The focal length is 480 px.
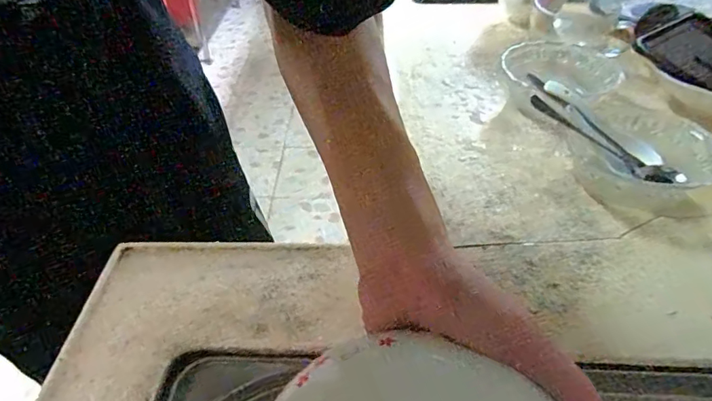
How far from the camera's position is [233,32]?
263.9 cm

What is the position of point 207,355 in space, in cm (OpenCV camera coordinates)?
(-11.0, 11.4, 34.5)

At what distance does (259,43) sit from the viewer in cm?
228.1

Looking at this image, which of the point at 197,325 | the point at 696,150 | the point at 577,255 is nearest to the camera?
the point at 197,325

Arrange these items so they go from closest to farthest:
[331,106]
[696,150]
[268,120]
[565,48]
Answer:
[331,106] < [696,150] < [565,48] < [268,120]

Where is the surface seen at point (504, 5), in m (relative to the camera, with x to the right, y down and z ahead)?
(0.232, -0.306, 0.765)

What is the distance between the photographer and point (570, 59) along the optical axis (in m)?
0.605

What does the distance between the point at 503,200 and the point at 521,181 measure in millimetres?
35

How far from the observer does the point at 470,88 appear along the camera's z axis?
622 millimetres

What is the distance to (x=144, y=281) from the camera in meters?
0.397

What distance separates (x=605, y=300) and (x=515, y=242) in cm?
8.0

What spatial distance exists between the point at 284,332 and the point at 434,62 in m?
0.466

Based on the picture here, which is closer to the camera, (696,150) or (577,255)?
(577,255)

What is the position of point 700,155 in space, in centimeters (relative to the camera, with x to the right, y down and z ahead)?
(31.4, -4.1, 45.7)

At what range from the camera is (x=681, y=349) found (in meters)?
0.350

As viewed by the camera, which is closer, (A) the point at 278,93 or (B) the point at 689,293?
(B) the point at 689,293

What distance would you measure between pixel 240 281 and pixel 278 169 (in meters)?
1.456

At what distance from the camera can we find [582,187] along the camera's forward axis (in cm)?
47.7

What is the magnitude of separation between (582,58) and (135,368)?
1.932 feet

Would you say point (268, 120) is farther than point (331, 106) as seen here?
Yes

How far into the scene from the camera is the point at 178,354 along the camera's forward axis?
1.128ft

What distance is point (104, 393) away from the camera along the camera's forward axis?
0.322 m

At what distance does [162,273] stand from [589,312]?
346 millimetres
